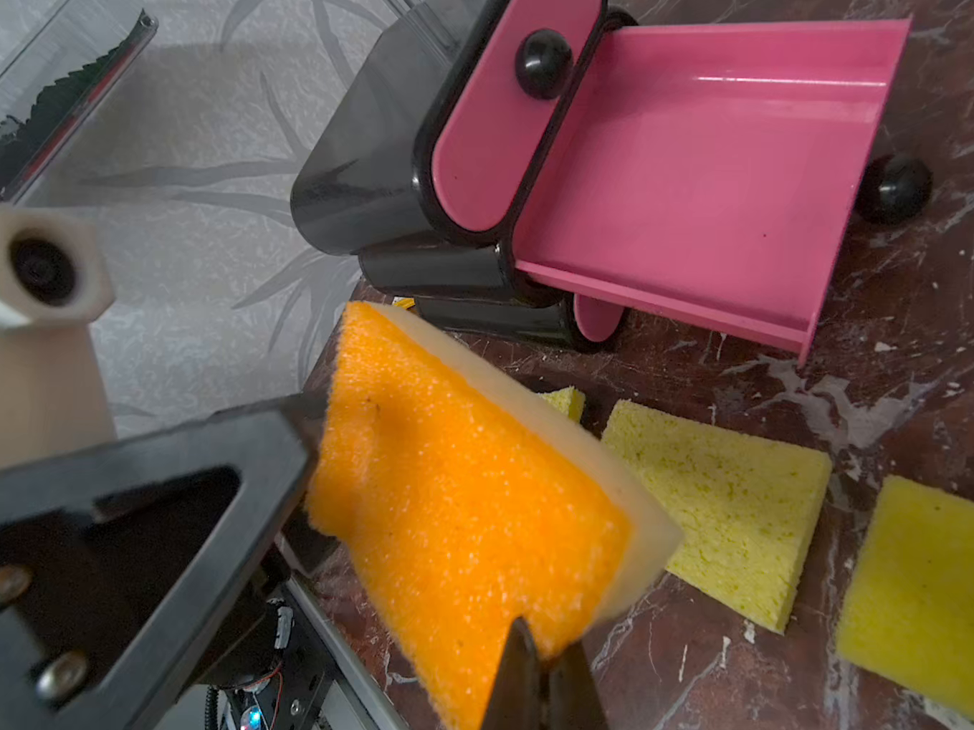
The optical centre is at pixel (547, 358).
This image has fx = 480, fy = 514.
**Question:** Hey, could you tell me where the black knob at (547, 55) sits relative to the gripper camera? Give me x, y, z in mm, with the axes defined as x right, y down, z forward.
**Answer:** (5, -144, 243)

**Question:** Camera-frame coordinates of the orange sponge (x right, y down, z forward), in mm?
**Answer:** (-12, 27, 98)

